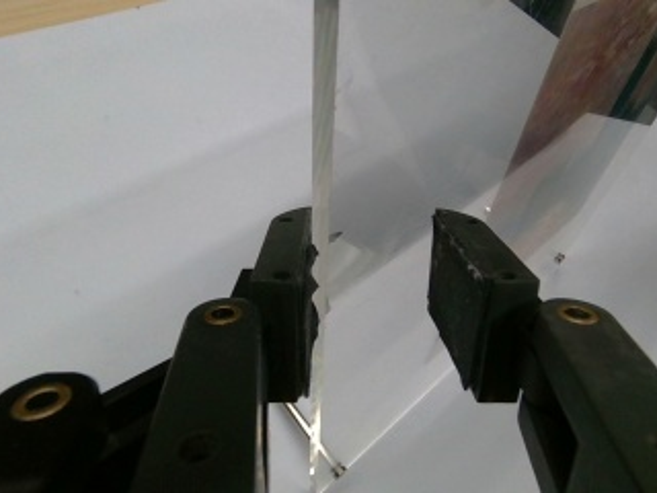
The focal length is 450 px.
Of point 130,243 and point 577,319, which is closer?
point 577,319

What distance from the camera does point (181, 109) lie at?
0.34 meters

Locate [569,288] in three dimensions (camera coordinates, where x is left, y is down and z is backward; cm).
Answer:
(-17.3, 3.0, -31.2)

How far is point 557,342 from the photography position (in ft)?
0.21

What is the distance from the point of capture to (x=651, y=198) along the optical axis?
375 millimetres

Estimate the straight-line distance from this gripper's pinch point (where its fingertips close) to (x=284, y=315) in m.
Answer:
0.04

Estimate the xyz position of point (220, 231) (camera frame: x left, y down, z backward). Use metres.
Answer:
(0.071, -0.010, -0.296)

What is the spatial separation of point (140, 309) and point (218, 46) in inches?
9.63

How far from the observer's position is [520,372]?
0.257ft

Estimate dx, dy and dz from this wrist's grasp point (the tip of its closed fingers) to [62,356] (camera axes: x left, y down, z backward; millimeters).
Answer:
(155, 56, -129)

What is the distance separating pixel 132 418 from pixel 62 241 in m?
0.24

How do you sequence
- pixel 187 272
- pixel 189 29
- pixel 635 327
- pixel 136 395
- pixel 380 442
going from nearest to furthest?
pixel 136 395 < pixel 380 442 < pixel 187 272 < pixel 635 327 < pixel 189 29

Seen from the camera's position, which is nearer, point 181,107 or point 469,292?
point 469,292

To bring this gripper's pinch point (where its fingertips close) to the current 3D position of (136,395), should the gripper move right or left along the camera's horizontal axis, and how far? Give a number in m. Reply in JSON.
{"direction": "left", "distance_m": 0.044}

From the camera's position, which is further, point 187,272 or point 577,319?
point 187,272

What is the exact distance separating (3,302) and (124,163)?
11.3 cm

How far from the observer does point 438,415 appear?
0.849 feet

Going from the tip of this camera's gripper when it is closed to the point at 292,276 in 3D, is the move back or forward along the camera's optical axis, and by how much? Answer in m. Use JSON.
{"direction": "back", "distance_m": 0.030}

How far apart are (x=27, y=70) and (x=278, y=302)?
35.8 centimetres

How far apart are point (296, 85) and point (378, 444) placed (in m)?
0.29

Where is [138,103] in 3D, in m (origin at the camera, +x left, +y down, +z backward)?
(0.142, -0.107, -0.338)

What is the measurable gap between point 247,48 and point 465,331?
374 mm

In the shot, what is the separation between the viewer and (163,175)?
309mm

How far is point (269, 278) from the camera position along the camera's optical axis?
8.0cm

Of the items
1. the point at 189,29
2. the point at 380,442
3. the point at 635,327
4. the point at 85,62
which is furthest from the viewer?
the point at 189,29

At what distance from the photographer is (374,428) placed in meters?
0.25

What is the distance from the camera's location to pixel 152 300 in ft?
0.87
